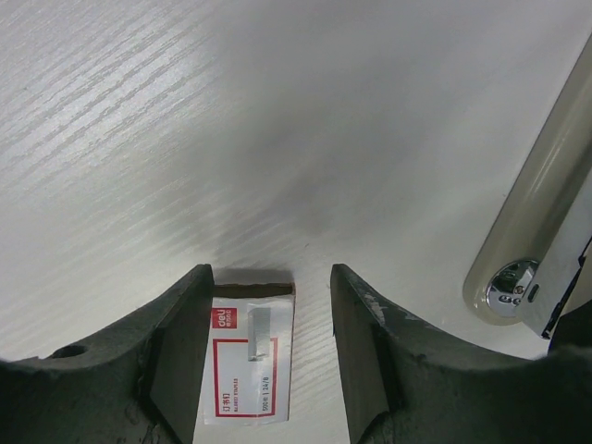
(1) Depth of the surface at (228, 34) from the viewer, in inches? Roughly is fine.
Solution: 5 in
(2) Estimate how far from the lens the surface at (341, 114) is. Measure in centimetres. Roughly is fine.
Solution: 15 cm
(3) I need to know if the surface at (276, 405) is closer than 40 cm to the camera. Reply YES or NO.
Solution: YES
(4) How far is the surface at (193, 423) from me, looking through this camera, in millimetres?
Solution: 114 mm
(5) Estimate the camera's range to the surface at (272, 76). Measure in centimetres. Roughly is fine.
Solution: 14 cm
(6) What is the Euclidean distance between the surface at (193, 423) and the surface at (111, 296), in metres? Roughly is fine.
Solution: 0.07 m
